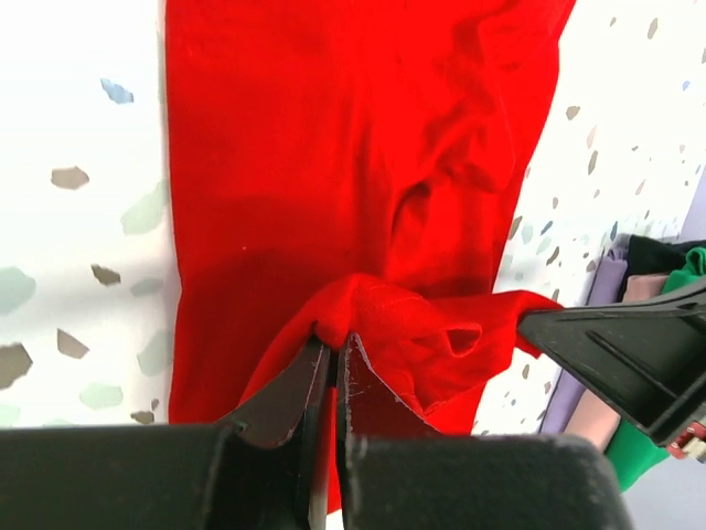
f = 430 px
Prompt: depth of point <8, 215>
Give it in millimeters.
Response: roughly 131 millimeters

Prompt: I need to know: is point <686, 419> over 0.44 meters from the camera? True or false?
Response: false

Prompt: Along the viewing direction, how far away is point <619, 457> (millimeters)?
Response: roughly 412 millimeters

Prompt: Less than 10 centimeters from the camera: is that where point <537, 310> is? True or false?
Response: false

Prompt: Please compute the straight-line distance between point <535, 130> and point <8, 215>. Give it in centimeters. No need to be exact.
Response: roughly 27 centimeters

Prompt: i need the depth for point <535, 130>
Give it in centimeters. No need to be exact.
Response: roughly 27 centimeters

